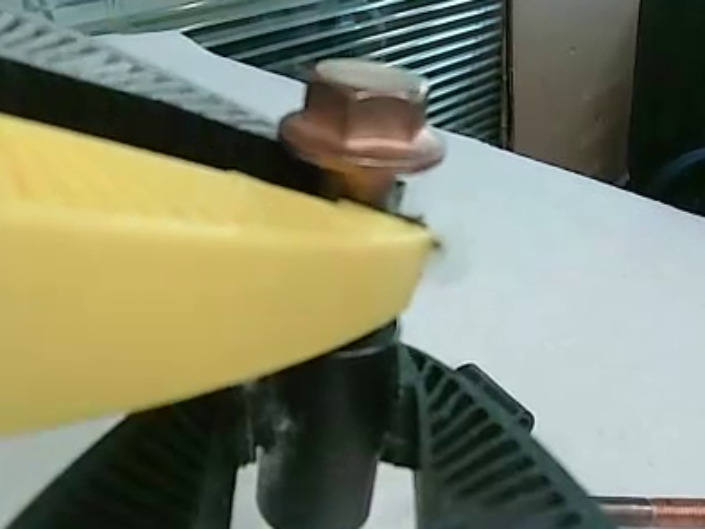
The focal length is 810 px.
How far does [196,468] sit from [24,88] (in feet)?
0.156

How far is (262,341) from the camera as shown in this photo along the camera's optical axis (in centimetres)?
7.6

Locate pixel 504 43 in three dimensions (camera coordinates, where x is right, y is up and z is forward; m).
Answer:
(0.227, 0.328, 1.189)

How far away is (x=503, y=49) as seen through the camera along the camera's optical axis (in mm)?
1189

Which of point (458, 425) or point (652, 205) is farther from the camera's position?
point (652, 205)

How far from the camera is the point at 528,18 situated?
1147 millimetres

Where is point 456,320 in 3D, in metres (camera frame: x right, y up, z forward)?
(0.048, -0.026, 0.373)

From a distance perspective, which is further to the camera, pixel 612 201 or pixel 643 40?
pixel 643 40

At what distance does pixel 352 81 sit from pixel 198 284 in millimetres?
36

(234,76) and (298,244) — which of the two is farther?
(234,76)

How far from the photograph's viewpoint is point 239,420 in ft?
0.358

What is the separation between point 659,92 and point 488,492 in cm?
158.0

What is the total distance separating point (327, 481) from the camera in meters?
0.114

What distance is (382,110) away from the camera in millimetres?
91

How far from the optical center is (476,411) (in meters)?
0.110

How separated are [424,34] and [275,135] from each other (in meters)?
1.107

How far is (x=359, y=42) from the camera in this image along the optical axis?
1.075 meters

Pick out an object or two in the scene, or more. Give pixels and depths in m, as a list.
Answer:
- sleeve [329,452]: 0.111 m
- bolt [359,131]: 0.091 m
